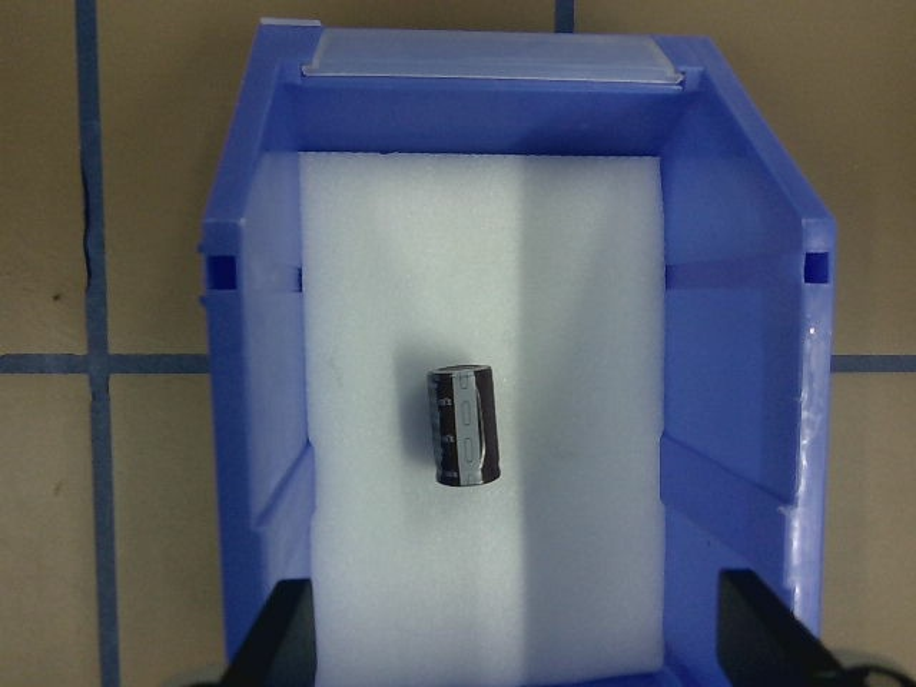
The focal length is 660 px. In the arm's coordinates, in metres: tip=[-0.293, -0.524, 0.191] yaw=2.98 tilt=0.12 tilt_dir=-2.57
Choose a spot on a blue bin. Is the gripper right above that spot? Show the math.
Blue bin: at (749, 229)
Going straight down, the gripper lands at: (461, 466)
Offset right in the picture: about 0.116 m
Offset up in the picture: about 0.103 m
Picture right, in the arm's axes = (cos(yaw), sin(yaw)) = (cos(2.98), sin(2.98)) = (-0.987, 0.161)
Picture up, in the arm's axes = (-sin(yaw), cos(yaw)) = (-0.161, -0.987)
Move = offset right * picture right + offset up * picture up = 0.116 * (-0.987, 0.161) + 0.103 * (-0.161, -0.987) = (-0.131, -0.083) m
Target = tip + move = (-0.293, -0.524) + (-0.131, -0.083) = (-0.424, -0.607) m
Length of the move = sqrt((-0.131)^2 + (-0.083)^2) = 0.155 m
Lined up (within 0.02 m)? 0.155 >= 0.02, so no
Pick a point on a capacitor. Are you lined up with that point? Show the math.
Capacitor: at (463, 404)
Going straight down, the gripper lands at: (461, 466)
Offset right in the picture: about 0.001 m
Offset up in the picture: about 0.030 m
Picture right, in the arm's axes = (cos(yaw), sin(yaw)) = (cos(2.98), sin(2.98)) = (-0.987, 0.161)
Picture up, in the arm's axes = (-sin(yaw), cos(yaw)) = (-0.161, -0.987)
Move = offset right * picture right + offset up * picture up = 0.001 * (-0.987, 0.161) + 0.030 * (-0.161, -0.987) = (-0.006, -0.029) m
Target = tip + move = (-0.293, -0.524) + (-0.006, -0.029) = (-0.299, -0.553) m
Length of the move = sqrt((-0.006)^2 + (-0.029)^2) = 0.030 m
Lined up (within 0.02 m)? 0.030 >= 0.02, so no
